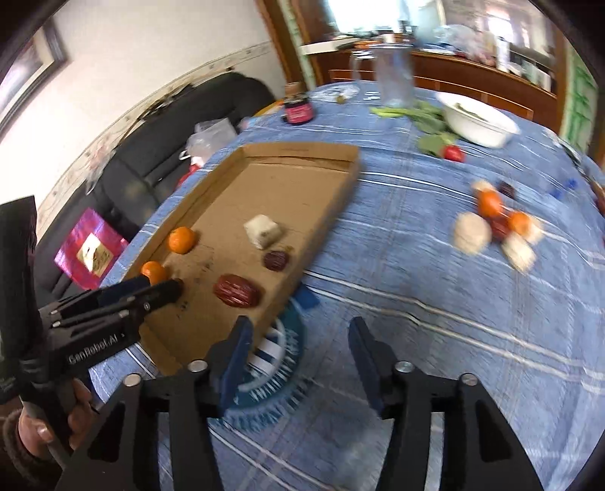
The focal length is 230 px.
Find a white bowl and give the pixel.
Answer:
(478,119)

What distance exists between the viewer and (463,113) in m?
0.217

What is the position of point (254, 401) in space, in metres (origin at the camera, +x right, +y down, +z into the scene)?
(-0.035, 0.111, 0.156)

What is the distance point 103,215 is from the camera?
0.787 metres

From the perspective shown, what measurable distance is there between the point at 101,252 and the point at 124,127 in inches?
27.88

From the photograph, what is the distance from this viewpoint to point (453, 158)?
230 mm

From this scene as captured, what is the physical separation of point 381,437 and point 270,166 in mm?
362

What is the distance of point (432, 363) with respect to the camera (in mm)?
138

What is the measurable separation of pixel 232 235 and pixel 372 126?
0.301 m

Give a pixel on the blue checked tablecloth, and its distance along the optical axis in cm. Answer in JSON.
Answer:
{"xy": [435, 295], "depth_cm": 16.6}

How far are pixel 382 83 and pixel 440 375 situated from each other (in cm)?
46.4

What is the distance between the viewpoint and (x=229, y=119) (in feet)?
3.378

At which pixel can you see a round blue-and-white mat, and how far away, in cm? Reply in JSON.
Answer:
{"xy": [280, 359], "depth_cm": 17.3}

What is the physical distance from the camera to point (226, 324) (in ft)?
0.661

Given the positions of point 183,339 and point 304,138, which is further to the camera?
point 304,138

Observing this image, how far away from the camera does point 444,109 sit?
0.260 meters

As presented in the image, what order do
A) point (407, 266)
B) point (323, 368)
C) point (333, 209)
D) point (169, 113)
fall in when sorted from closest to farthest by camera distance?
point (323, 368) < point (407, 266) < point (333, 209) < point (169, 113)

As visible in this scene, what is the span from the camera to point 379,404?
6.3cm

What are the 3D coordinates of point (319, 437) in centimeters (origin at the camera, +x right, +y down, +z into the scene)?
(1.5, 12.5, 12.9)

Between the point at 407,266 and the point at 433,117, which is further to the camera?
the point at 433,117

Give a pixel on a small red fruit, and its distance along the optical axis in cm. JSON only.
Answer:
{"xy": [453, 153], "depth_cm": 22.9}
